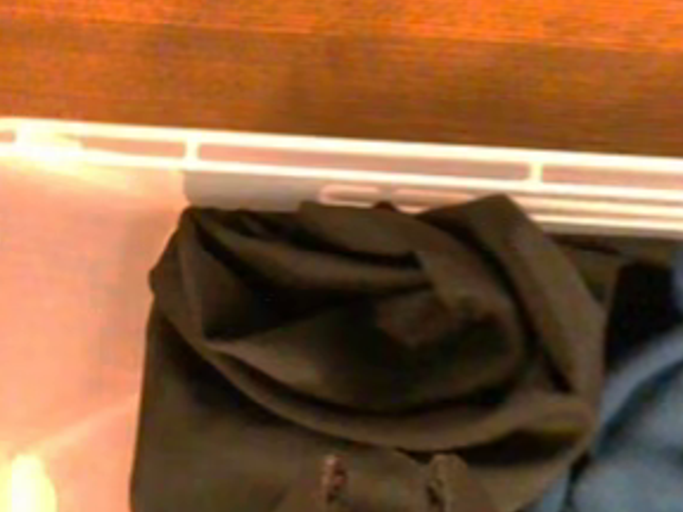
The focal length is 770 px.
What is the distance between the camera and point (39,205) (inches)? 9.2 inches.
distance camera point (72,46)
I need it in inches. 13.2 inches.
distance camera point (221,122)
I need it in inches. 12.8 inches.
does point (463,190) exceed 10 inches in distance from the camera No.
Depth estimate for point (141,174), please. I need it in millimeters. 221 millimeters.
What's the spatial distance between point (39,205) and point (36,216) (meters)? 0.004 meters.
